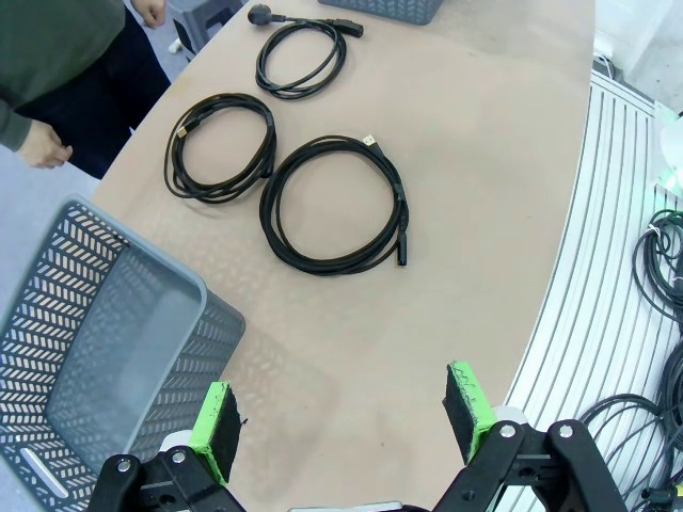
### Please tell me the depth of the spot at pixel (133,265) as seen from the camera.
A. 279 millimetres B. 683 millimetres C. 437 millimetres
C

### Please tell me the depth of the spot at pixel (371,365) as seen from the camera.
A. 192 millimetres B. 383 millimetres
B

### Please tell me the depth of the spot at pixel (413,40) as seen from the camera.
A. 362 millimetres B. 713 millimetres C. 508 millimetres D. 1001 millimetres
C

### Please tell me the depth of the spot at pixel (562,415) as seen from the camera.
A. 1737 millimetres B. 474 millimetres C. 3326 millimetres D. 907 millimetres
B

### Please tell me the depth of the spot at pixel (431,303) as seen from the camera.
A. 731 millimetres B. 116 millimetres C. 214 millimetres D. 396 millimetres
D

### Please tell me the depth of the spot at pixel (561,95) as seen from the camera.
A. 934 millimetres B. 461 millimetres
B

